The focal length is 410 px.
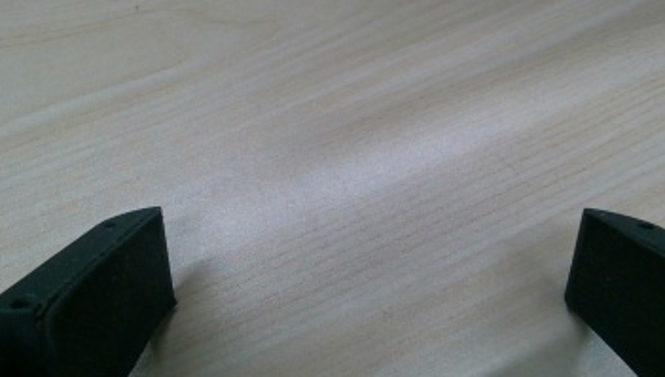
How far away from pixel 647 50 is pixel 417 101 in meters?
0.08

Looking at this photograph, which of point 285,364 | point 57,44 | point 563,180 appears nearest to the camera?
point 285,364

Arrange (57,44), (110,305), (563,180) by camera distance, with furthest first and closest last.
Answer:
(57,44) > (563,180) > (110,305)

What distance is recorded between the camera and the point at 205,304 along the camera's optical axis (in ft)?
0.32

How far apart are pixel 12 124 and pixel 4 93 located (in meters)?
0.01

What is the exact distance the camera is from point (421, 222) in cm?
10.7

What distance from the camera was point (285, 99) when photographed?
126 millimetres

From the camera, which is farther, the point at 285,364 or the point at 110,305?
the point at 285,364

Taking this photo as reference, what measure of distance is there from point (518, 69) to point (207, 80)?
9.8 cm

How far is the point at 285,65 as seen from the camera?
0.433ft

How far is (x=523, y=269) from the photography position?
0.10 metres

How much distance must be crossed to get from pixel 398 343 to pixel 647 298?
4.9cm

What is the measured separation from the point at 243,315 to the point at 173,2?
11.2 centimetres

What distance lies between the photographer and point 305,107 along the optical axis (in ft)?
0.41

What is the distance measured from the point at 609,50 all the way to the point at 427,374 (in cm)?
11.9

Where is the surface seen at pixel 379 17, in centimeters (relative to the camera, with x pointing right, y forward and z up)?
(1.6, 14.1, 5.8)

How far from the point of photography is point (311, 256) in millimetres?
103

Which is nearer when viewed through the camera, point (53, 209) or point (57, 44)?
point (53, 209)

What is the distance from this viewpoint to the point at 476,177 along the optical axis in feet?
0.37

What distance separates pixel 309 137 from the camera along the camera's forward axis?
120 mm

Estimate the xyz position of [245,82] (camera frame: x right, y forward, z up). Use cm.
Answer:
(-2.7, 12.9, 3.3)

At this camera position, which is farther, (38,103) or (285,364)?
(38,103)

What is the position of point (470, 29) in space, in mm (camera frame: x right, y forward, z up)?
(46, 139, 53)
